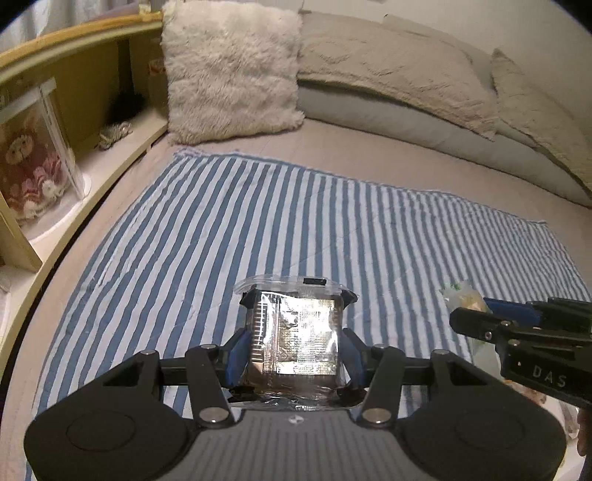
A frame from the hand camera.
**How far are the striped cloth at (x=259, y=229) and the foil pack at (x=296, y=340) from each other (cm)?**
From the striped cloth at (x=259, y=229) to the foil pack at (x=296, y=340) it is 26.4 cm.

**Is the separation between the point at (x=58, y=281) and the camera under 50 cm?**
Yes.

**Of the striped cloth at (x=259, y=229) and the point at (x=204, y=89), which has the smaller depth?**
Between the point at (x=204, y=89) and the striped cloth at (x=259, y=229), the nearer to the camera turns out to be the striped cloth at (x=259, y=229).

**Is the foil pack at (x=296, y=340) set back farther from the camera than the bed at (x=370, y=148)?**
No.

